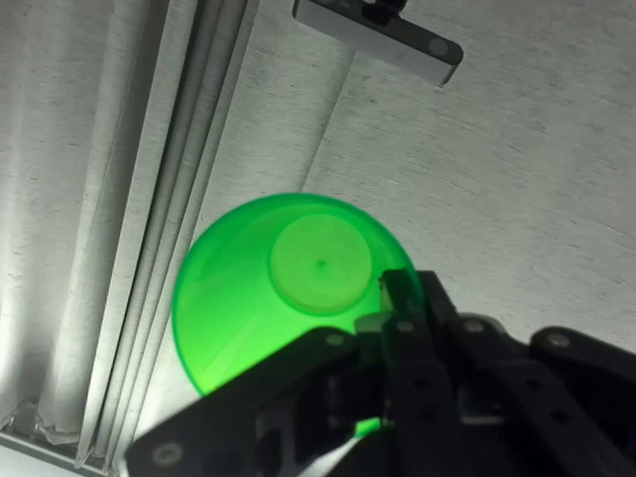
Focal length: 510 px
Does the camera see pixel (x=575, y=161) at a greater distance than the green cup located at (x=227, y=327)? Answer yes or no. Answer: Yes.
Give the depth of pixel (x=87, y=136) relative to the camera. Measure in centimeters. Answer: ~119.2 centimeters.
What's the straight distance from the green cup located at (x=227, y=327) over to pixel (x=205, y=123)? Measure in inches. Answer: ~38.8 inches.
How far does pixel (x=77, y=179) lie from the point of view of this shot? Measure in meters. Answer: ~1.246 meters.
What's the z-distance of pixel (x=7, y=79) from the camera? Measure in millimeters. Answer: ~1167 millimeters.
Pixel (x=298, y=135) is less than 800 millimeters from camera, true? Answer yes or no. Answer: No.
